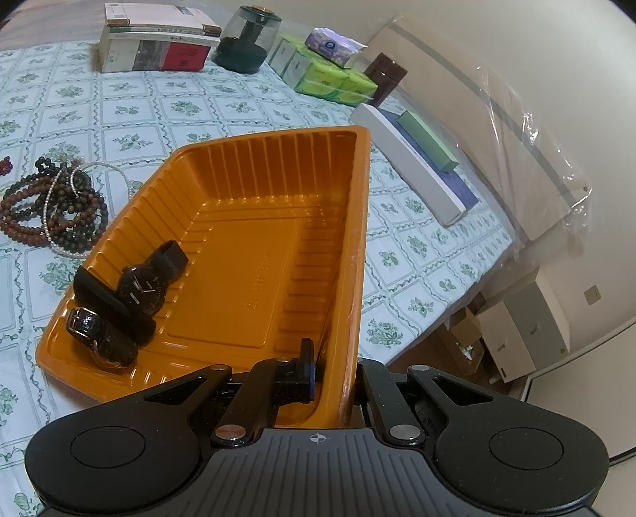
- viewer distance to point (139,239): 205 mm
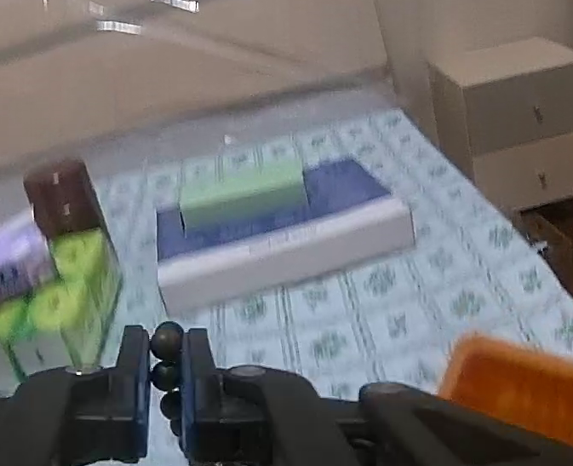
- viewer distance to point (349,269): 850 mm
